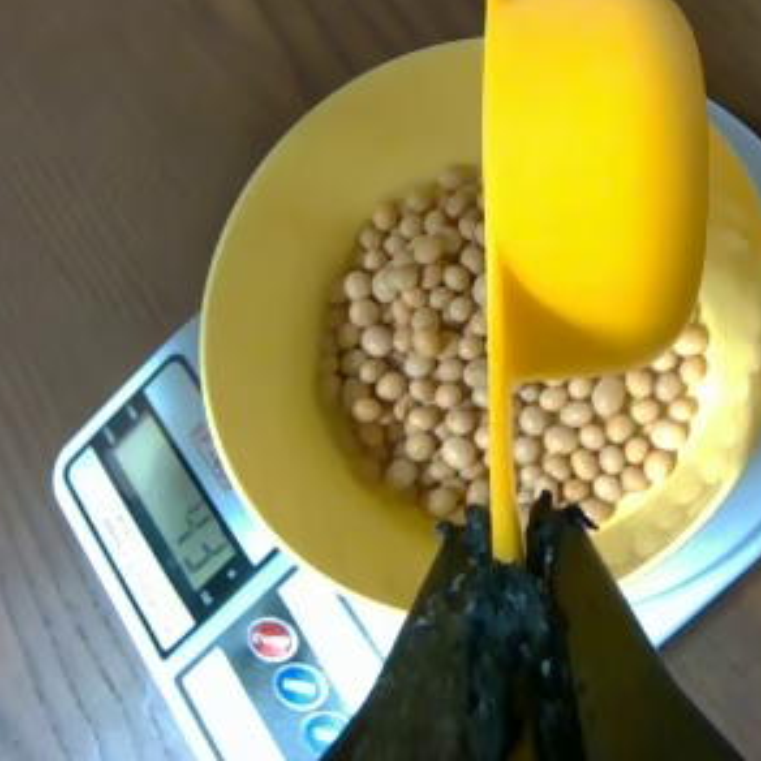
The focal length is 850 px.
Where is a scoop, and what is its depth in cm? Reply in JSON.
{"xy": [592, 92], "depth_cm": 10.1}
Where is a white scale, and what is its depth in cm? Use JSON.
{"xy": [264, 647], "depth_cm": 22.3}
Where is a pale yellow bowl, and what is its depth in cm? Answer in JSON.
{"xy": [389, 131], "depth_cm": 19.8}
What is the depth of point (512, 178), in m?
0.100
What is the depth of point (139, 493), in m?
0.246
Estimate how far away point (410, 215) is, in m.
0.212
